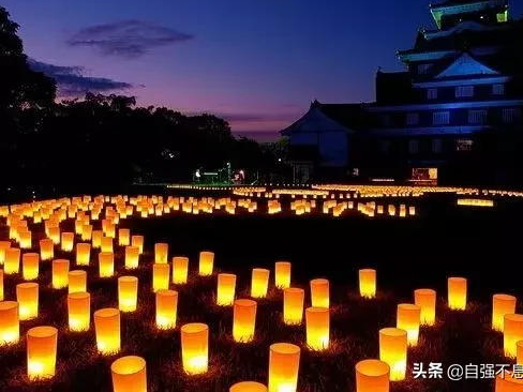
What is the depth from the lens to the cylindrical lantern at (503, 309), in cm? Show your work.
Edge pixels: (503, 293), (502, 331)
Actual size across the line of sight: about 28.4 cm
Apparent size = sqrt((503 - 502)^2 + (331 - 293)^2) = 38 px
Focal length: about 530 px
Distance = focal length * actual size / apparent size = 530 * 28.4 / 38 = 396.1 cm
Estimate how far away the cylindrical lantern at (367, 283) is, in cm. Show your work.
Edge pixels: (367, 268), (367, 298)
Actual size across the line of sight: about 27.9 cm
Apparent size = 298 - 268 = 30 px
Distance = focal length * actual size / apparent size = 530 * 27.9 / 30 = 492.9 cm
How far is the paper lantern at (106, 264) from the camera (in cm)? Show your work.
Edge pixels: (106, 251), (105, 277)
Actual size across the line of sight: about 27.7 cm
Apparent size = sqrt((106 - 105)^2 + (277 - 251)^2) = 26 px
Distance = focal length * actual size / apparent size = 530 * 27.7 / 26 = 564.7 cm
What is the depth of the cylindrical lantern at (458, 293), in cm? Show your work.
Edge pixels: (457, 276), (457, 310)
Actual size across the line of sight: about 28.2 cm
Apparent size = 310 - 276 = 34 px
Distance = focal length * actual size / apparent size = 530 * 28.2 / 34 = 439.6 cm
